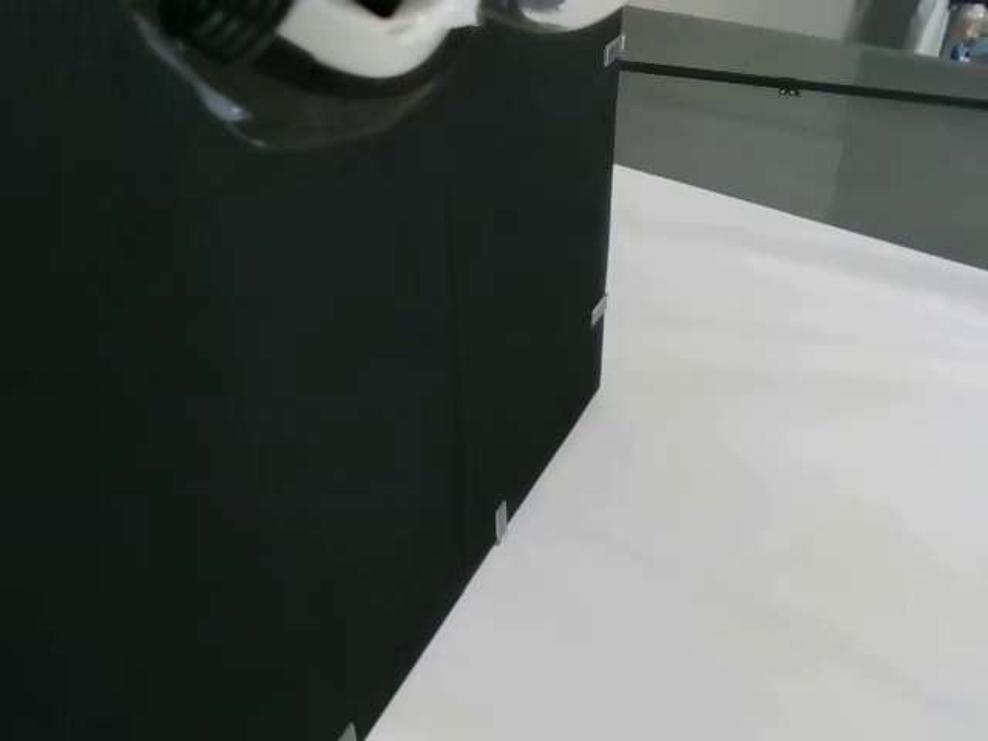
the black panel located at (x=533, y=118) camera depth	74.5 cm
